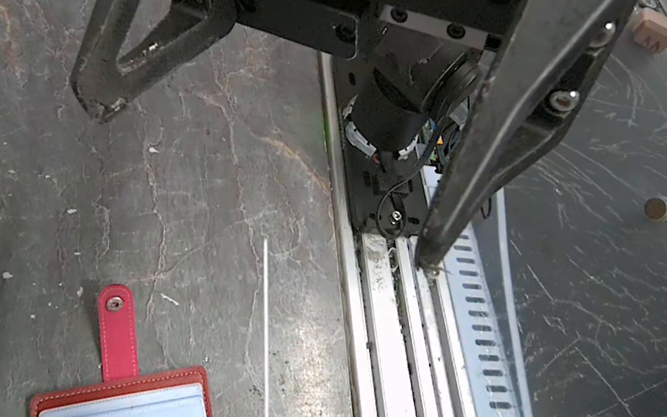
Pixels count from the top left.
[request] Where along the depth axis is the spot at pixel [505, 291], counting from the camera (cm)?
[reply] I'd say 45.8 centimeters.
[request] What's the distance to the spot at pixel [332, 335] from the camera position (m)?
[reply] I'd say 0.385 meters.
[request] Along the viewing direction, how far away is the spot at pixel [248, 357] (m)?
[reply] Somewhere near 0.353 meters.
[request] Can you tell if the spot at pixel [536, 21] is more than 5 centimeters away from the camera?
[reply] yes
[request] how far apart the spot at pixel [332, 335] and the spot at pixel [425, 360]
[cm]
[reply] Roughly 7.3 centimeters in a straight line.
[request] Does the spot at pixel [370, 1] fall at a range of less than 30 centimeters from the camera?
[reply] yes
